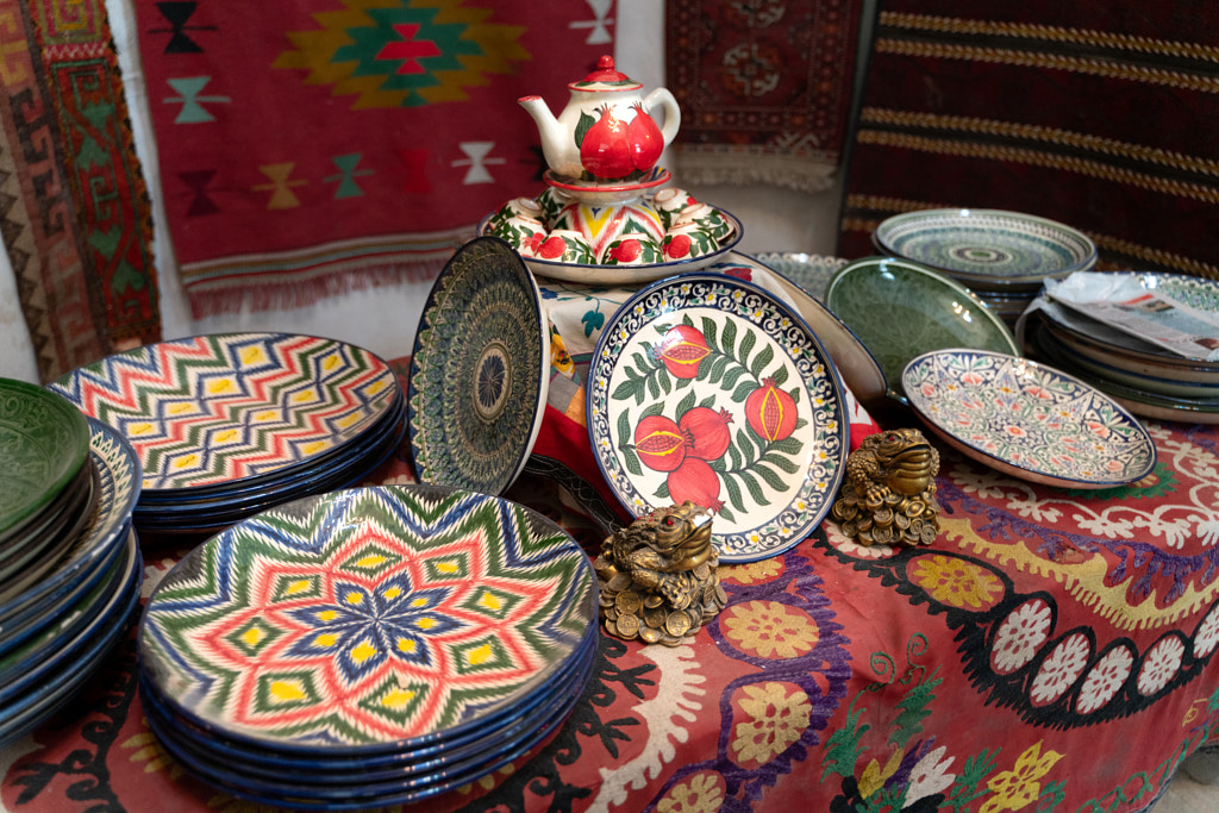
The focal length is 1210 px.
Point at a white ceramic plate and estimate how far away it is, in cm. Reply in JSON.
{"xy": [719, 412], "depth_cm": 106.6}
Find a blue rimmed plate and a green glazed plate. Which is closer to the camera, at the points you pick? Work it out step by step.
Blue rimmed plate: at (368, 620), depth ~ 89.0 cm
Green glazed plate: at (911, 313), depth ~ 129.5 cm
Comparison: 89.0 < 129.5
Answer: blue rimmed plate
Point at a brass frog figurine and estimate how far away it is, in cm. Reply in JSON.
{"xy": [660, 576], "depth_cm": 92.3}
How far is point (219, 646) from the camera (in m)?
0.850
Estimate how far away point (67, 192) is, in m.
1.313
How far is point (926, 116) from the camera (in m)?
1.706
